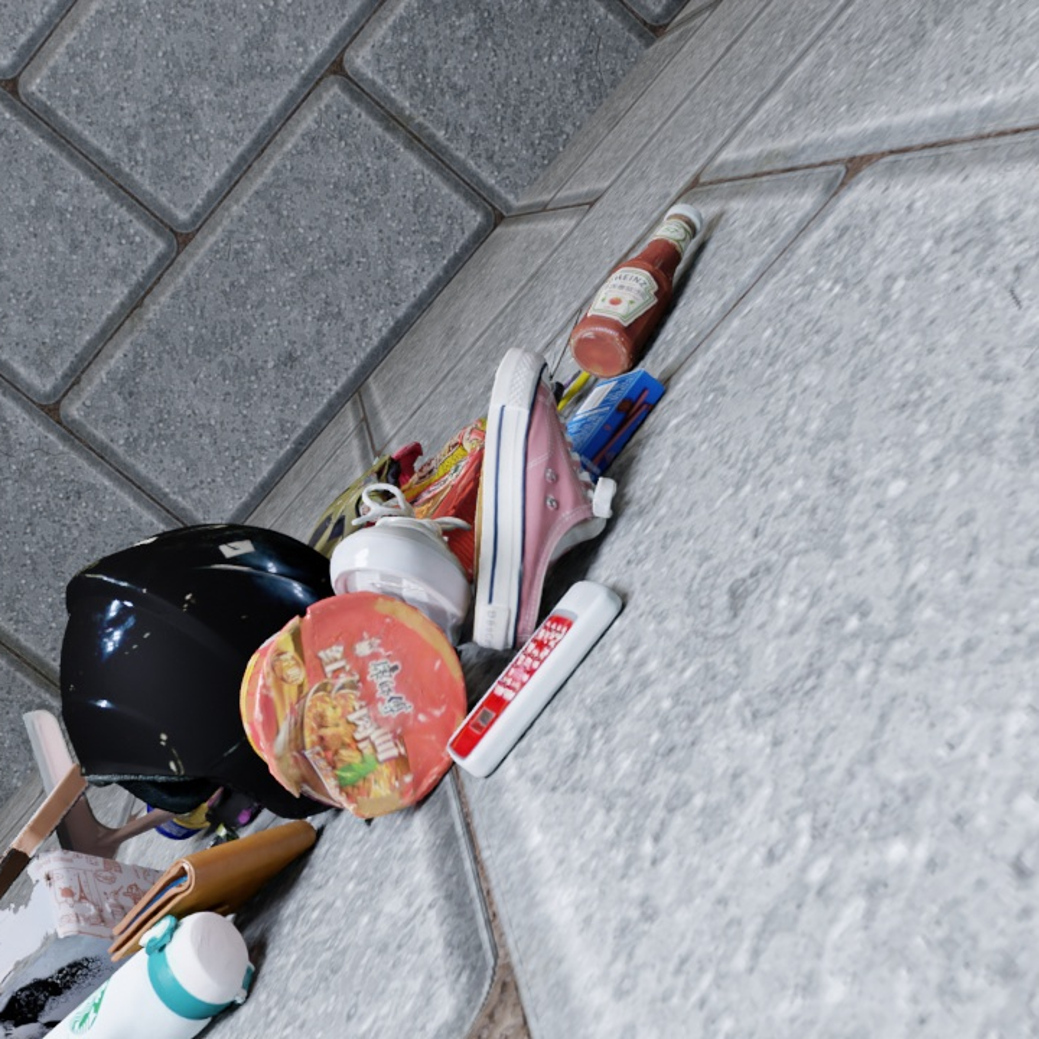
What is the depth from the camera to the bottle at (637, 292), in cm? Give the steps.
Opposite edges: (692, 206), (588, 373)
Actual span across the view ≈ 17.3 cm
Apparent span = √((692 - 588)² + (373 - 206)²) = 197 px
Focal length ≈ 1320 px
Depth = focal length × actual span / apparent span = 1320 × 17.3 / 197 = 115.9 cm
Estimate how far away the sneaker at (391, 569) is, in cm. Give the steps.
Opposite edges: (333, 547), (468, 608)
Actual span across the view ≈ 10.2 cm
Apparent span = √((468 - 333)² + (608 - 547)²) = 148 px
Depth = focal length × actual span / apparent span = 1320 × 10.2 / 148 = 91.0 cm
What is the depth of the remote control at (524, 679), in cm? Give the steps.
Opposite edges: (606, 586), (460, 768)
Actual span across the view ≈ 13.8 cm
Apparent span = √((606 - 460)² + (768 - 586)²) = 233 px
Depth = focal length × actual span / apparent span = 1320 × 13.8 / 233 = 78.2 cm
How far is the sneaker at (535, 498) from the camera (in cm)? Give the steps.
Opposite edges: (539, 355), (506, 650)
Actual span across the view ≈ 20.2 cm
Apparent span = √((539 - 506)² + (650 - 355)²) = 297 px
Depth = focal length × actual span / apparent span = 1320 × 20.2 / 297 = 89.8 cm
